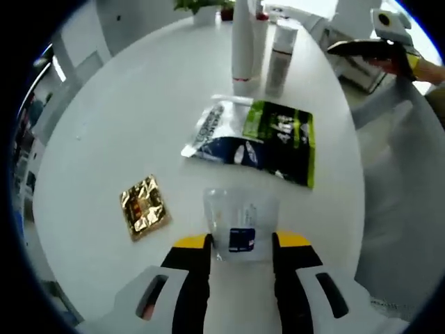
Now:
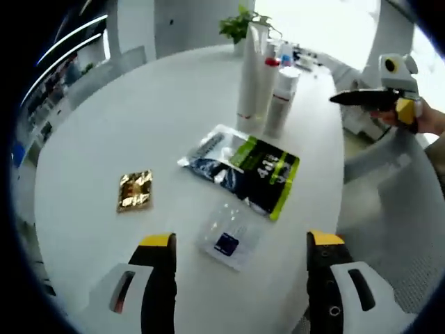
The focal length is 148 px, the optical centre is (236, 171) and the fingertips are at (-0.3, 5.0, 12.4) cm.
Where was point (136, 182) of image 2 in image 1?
[139, 196]
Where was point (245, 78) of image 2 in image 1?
[238, 38]
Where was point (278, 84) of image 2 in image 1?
[277, 38]
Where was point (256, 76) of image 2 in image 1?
[251, 34]
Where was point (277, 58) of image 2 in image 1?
[264, 12]
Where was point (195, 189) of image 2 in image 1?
[214, 179]
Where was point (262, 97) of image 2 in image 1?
[257, 56]
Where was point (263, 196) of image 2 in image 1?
[292, 164]
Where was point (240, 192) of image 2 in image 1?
[267, 166]
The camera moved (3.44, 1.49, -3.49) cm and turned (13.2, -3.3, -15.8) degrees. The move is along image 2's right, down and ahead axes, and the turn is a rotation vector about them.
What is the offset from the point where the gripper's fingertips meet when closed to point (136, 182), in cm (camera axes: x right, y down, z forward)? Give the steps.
Match in image 1: (139, 196)
Lens distortion: too large to triangulate
Estimated depth ≈ 18.5 cm
Right of the camera ≈ -15.2 cm
Down from the camera ≈ 1.7 cm
From the fingertips = (right, down, depth) - fingertips = (-15.2, 1.7, 18.5) - (-0.3, 5.0, 12.4) = (-14.9, -3.3, 6.1) cm
If I closed now, would that point be between the fingertips? no
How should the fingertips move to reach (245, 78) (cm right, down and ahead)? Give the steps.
Match in image 1: (238, 38)
Lens distortion: too large to triangulate
Estimated depth ≈ 18.1 cm
Right of the camera ≈ 1.2 cm
Down from the camera ≈ -13.2 cm
From the fingertips = (right, down, depth) - fingertips = (1.2, -13.2, 18.1) - (-0.3, 5.0, 12.4) = (1.5, -18.2, 5.7) cm
If I closed now, would that point be between the fingertips? no
